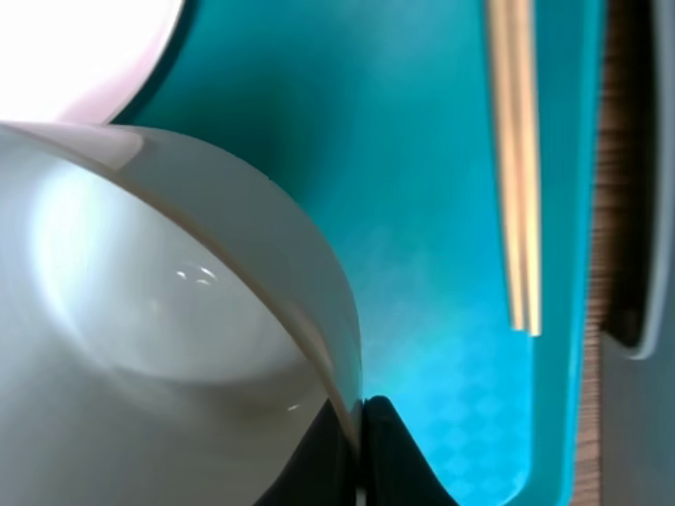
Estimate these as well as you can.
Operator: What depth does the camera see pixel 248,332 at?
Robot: ~14.4 cm.
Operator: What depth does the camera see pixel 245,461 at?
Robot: ~13.8 cm.
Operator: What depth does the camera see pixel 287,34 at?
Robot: ~15.7 cm.
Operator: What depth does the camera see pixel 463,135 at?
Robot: ~16.9 cm.
